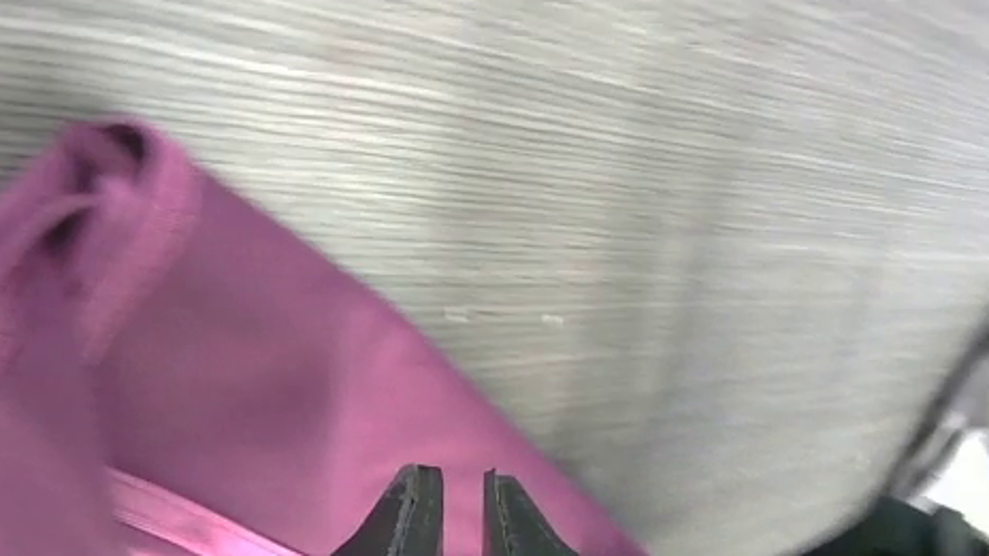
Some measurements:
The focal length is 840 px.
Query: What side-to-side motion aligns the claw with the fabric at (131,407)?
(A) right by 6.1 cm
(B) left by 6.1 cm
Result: (B)
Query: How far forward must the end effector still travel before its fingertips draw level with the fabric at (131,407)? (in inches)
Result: 0.6 in
